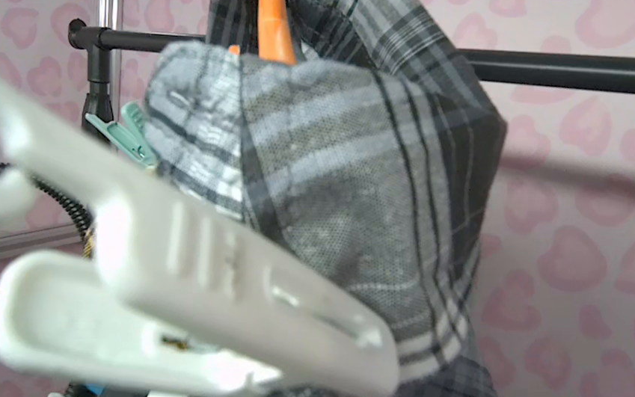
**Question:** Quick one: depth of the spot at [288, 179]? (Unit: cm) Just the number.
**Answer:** 8

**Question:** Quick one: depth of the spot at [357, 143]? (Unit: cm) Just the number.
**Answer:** 9

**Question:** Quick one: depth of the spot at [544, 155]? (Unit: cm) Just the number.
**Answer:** 60

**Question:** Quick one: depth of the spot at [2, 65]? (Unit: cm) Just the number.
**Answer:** 77

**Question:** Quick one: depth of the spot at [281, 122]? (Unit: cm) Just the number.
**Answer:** 8

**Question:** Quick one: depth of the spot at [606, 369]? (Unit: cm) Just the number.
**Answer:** 59

